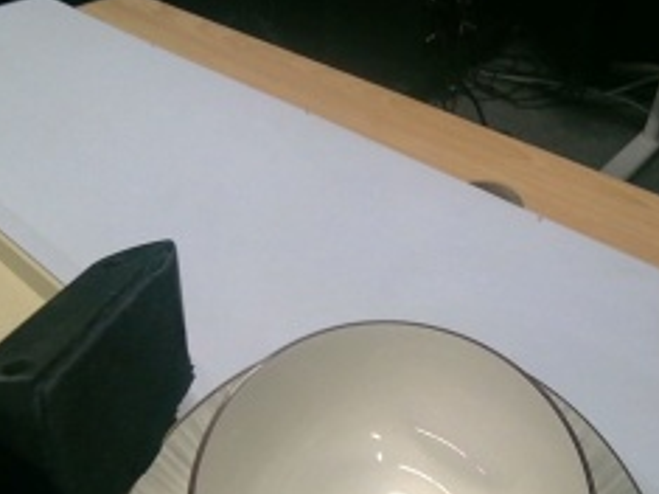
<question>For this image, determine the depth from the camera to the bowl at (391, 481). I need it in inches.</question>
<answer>About 8.4 in from the camera.</answer>
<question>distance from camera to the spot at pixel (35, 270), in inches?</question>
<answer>Close to 13.1 in.</answer>
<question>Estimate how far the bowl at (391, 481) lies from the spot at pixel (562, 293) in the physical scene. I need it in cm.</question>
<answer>15.8 cm or so.</answer>
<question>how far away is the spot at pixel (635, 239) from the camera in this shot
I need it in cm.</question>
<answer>Close to 37.8 cm.</answer>
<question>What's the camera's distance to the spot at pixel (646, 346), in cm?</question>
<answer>It's roughly 28.9 cm from the lens.</answer>
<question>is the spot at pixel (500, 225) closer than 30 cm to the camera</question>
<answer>No</answer>
